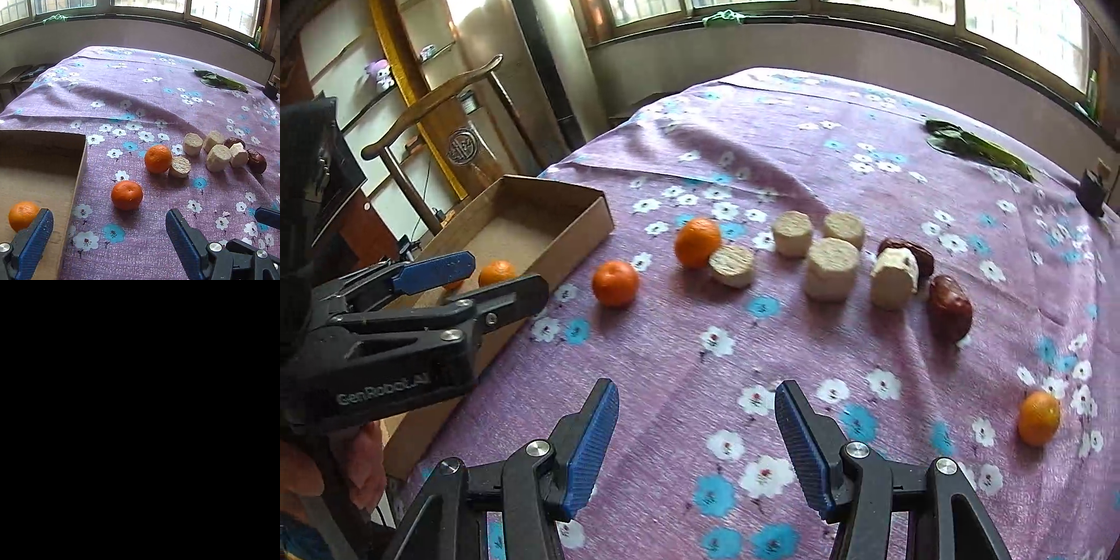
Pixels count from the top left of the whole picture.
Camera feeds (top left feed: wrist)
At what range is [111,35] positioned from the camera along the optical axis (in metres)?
1.132

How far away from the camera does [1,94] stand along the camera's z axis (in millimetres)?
1142

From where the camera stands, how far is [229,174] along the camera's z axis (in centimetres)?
24.6

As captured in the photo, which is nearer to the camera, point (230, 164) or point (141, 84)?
point (230, 164)

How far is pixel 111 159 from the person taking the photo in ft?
0.787

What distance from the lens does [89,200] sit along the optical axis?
0.189m

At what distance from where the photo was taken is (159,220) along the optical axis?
0.602ft

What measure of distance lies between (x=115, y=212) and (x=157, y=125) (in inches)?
6.68

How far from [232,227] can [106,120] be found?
25.1 cm

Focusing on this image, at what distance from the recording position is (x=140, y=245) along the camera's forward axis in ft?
0.523

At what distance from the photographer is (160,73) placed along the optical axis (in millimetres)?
485

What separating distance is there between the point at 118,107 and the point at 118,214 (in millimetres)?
205

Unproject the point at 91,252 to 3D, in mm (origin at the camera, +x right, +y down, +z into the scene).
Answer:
(-45, 112, 146)

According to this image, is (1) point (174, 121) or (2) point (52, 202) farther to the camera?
(1) point (174, 121)

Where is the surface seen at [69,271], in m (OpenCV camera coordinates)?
(-0.064, 0.127, 0.127)

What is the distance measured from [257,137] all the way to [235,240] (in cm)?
30.5

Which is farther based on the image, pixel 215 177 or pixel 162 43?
pixel 162 43
